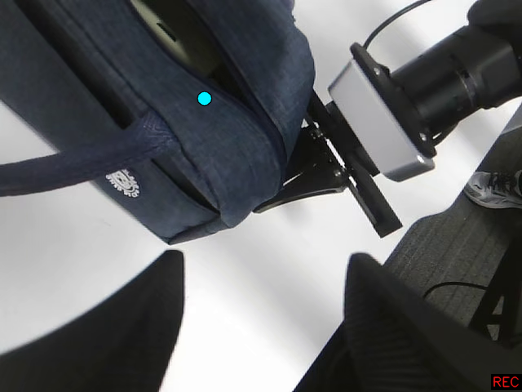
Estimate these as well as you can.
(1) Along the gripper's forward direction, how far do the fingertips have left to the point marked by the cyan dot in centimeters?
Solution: Looks like 8.4 cm.
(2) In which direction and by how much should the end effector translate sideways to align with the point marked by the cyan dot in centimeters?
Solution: 2.9 cm to the left.
